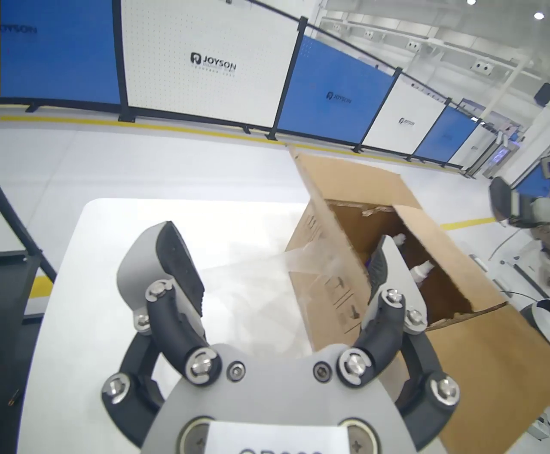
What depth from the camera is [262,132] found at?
2524 mm

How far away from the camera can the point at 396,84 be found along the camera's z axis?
2.603 m

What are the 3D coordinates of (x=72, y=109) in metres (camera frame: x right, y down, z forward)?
(-1.844, -1.039, 1.664)

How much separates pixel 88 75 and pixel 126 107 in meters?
0.339

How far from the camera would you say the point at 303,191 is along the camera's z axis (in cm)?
194.0

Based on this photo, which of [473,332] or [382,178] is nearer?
[473,332]

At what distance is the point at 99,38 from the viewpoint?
1376 mm

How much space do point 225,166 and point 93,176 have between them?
3.069ft

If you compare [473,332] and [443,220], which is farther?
[443,220]

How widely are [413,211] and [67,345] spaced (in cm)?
62.7

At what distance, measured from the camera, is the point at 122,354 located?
25.8 cm

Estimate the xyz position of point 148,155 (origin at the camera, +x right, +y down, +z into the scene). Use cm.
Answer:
(-104.4, -56.7, 158.0)

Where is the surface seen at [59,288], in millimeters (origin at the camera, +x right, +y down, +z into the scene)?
(-328, 92, 282)

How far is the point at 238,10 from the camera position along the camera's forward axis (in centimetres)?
158.8

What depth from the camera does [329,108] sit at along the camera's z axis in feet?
8.326

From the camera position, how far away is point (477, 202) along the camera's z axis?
3460mm

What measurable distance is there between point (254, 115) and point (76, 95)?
1.600m

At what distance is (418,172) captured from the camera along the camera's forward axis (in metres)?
3.514

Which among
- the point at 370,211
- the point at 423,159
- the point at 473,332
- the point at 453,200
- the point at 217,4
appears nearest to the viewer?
the point at 473,332

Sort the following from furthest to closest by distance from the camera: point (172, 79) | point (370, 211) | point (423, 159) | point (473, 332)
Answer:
1. point (423, 159)
2. point (172, 79)
3. point (370, 211)
4. point (473, 332)

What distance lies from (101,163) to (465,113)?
17.227 ft

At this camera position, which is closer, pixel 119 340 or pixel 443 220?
pixel 119 340

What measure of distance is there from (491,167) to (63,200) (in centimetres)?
790.4
